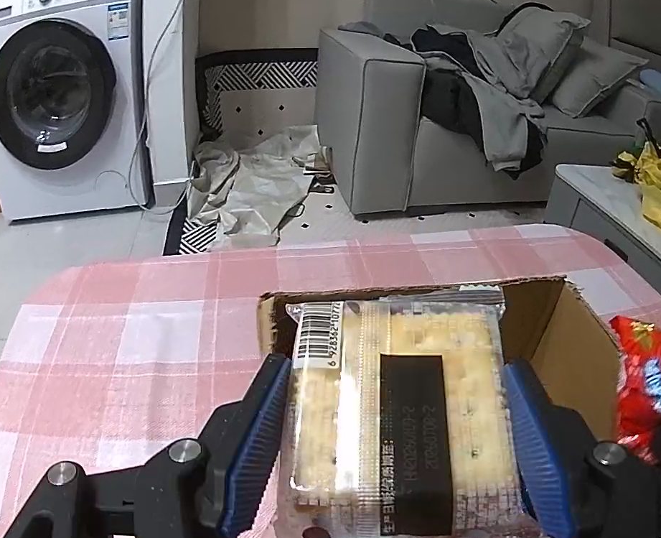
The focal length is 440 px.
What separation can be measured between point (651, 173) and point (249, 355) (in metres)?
1.153

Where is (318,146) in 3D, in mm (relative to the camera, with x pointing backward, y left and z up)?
(-2150, 70, 610)

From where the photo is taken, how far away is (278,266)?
1.782 feet

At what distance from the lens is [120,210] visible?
180.4cm

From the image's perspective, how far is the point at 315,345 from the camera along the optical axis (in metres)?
0.124

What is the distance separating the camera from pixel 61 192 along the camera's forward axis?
165.6cm

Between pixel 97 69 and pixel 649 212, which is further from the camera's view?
pixel 97 69

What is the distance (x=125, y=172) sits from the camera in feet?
5.504

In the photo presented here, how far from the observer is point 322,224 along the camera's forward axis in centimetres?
166.3

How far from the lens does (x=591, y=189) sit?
114.9 centimetres

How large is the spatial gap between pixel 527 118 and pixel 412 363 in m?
1.757

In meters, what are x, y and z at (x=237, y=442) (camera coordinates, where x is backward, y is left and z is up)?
(-0.084, 0.020, -0.035)

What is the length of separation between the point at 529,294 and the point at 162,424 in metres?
0.330

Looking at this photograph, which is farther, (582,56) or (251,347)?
(582,56)

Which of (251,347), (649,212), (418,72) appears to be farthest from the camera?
(418,72)

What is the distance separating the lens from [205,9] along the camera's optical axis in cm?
176.1

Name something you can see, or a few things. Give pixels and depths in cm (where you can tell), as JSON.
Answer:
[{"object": "washing machine", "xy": [59, 88], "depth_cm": 141.0}, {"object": "grey sofa", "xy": [443, 169], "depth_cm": 153.3}, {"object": "clear cracker pack", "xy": [403, 419]}]

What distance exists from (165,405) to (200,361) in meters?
0.063
